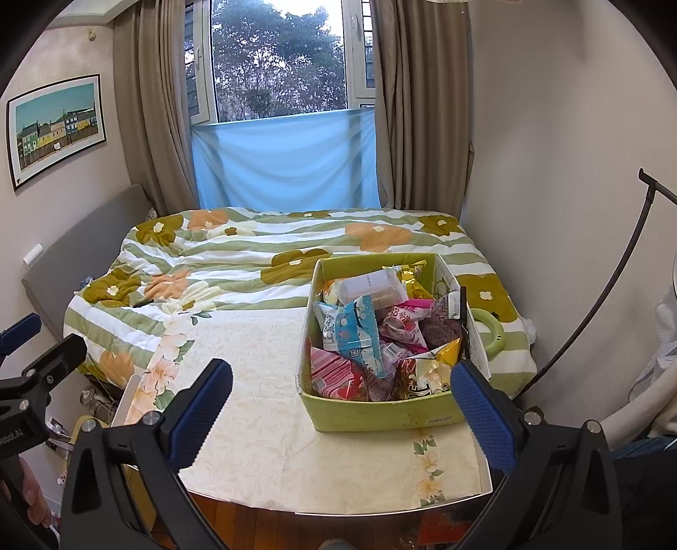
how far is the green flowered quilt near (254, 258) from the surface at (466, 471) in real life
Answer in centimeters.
Best guess: 114.3 centimeters.
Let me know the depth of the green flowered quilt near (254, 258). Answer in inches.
Approximately 46.1 inches.
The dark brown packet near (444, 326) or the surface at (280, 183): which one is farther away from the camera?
Probably the surface at (280, 183).
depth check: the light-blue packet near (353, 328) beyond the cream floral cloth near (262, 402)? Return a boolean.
false
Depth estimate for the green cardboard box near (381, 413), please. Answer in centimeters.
31.2 centimeters from the camera.
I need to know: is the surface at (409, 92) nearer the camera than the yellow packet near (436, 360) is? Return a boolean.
false
